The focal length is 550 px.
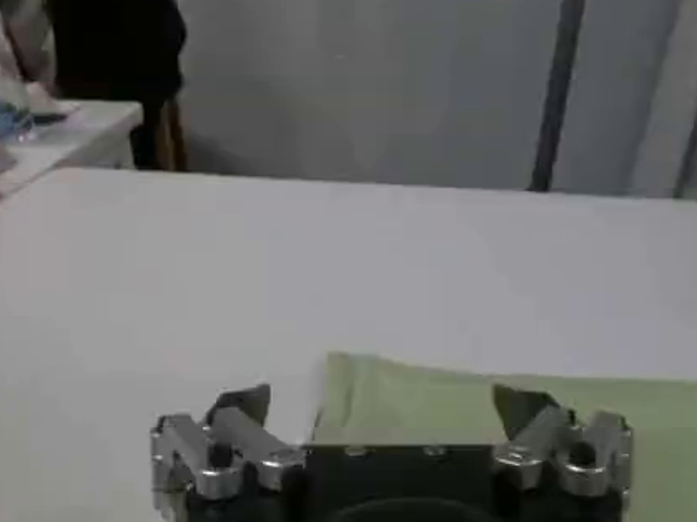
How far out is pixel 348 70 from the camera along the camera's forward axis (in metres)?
1.73

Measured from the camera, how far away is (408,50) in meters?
1.69

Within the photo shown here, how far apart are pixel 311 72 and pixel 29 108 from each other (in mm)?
1156

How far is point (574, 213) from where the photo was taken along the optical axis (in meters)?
0.54

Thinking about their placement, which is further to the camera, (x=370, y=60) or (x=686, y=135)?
(x=370, y=60)

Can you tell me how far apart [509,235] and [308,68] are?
1.40 metres

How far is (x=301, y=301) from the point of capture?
40.1 cm

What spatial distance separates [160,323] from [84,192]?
0.855 feet

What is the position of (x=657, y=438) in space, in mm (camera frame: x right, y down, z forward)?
(167, 96, 294)

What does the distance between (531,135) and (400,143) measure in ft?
1.40

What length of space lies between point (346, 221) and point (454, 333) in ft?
0.59

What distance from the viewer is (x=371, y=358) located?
0.35 m

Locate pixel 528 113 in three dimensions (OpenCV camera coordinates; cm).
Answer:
(57.2, -46.8, 174.2)

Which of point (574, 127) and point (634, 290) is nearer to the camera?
point (634, 290)

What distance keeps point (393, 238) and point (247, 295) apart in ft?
0.48

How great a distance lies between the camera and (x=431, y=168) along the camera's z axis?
1.86m

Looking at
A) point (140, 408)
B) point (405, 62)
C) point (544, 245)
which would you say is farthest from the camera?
point (405, 62)

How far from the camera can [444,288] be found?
420mm

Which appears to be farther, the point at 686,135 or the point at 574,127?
the point at 574,127

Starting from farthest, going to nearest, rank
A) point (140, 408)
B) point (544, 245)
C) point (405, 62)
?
1. point (405, 62)
2. point (544, 245)
3. point (140, 408)

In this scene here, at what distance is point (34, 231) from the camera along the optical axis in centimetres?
48.6

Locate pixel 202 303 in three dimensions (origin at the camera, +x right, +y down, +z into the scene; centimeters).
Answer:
(-10.6, 3.1, 39.9)

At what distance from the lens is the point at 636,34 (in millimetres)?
1602
